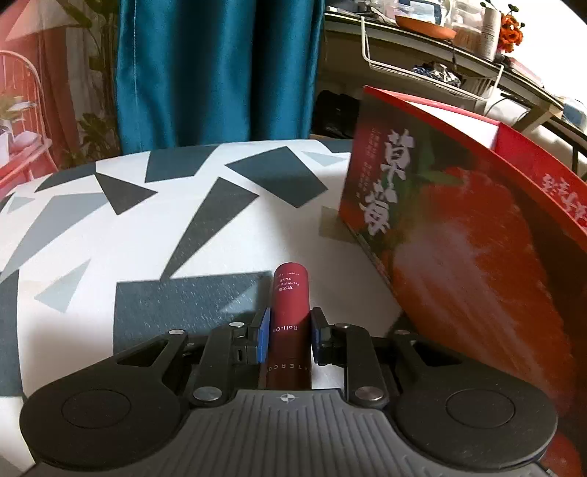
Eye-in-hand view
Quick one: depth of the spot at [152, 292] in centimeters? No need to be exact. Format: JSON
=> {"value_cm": 18}
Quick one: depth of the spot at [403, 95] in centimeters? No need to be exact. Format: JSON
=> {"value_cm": 20}
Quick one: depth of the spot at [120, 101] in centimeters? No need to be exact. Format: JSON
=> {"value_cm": 29}
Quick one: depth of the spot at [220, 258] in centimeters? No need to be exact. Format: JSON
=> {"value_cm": 21}
